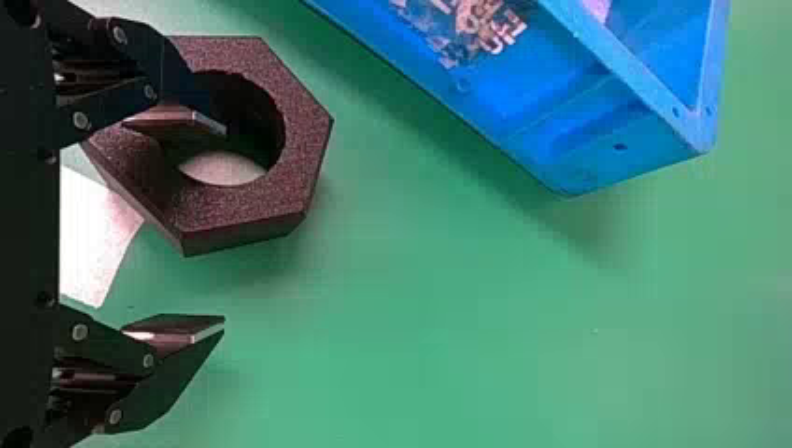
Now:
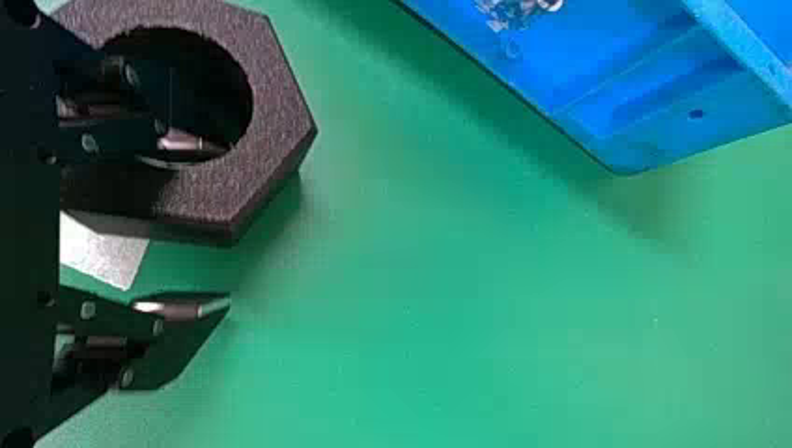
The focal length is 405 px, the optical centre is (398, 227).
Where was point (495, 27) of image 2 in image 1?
[447, 64]
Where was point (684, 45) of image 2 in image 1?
[605, 89]
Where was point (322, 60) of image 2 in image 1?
hidden
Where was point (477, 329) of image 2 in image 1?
[429, 337]
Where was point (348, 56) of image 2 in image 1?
[314, 88]
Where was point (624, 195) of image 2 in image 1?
[568, 215]
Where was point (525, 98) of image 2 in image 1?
[477, 127]
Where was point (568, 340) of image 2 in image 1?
[514, 348]
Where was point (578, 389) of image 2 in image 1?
[522, 393]
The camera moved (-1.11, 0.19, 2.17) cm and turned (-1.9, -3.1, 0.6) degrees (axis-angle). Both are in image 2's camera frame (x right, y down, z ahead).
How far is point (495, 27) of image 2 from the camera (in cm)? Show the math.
In image 1: (447, 64)
Lens distortion: small
Without the rotation = (447, 64) rotated by (1.9, 3.1, -0.6) degrees = (468, 46)
Shift in x = 468 - 495 = -27 px
Pixels from centre = 468 - 398 = 70 px
Depth = (focal length * move right - pixels from centre * move ahead) / shift = (405 * (-1.11) - 70 * 2.17) / (-27) = (-449.55 - 151.9) / (-27) = -601.45 / (-27) = 22.3 cm
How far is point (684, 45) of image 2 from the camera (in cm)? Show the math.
In image 1: (605, 89)
Lens distortion: small
Without the rotation = (605, 89) rotated by (1.9, 3.1, -0.6) degrees = (635, 67)
Shift in x = 635 - 684 = -49 px
Pixels from centre = 635 - 398 = 237 px
Depth = (focal length * move right - pixels from centre * move ahead) / shift = (405 * (-1.11) - 237 * 2.17) / (-49) = (-449.55 - 514.29) / (-49) = -963.84 / (-49) = 19.7 cm
